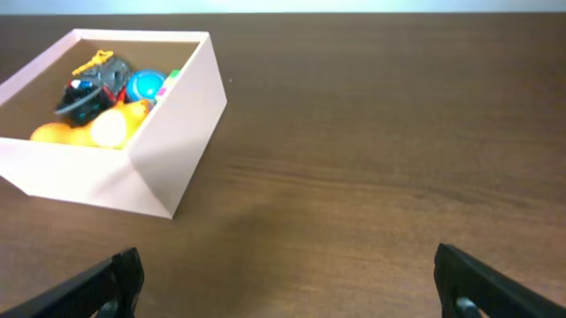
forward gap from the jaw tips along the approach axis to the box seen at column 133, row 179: 14.5 cm
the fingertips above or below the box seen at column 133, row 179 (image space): below
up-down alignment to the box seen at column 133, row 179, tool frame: 4.9 cm down
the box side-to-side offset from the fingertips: 12.9 cm to the left
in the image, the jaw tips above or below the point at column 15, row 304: above
